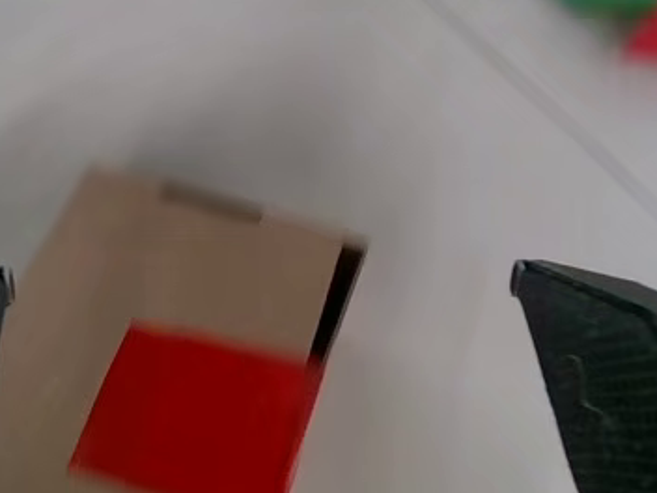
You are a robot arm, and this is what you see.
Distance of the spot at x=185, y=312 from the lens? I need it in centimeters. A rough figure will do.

about 20 cm

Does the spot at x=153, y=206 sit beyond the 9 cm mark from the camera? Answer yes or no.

yes

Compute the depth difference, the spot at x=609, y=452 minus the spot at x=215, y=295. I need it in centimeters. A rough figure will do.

about -12 cm

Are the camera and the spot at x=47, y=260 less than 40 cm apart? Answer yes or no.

yes

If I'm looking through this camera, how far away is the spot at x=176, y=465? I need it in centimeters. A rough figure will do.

about 17 cm

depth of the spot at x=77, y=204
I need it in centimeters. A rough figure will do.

about 22 cm

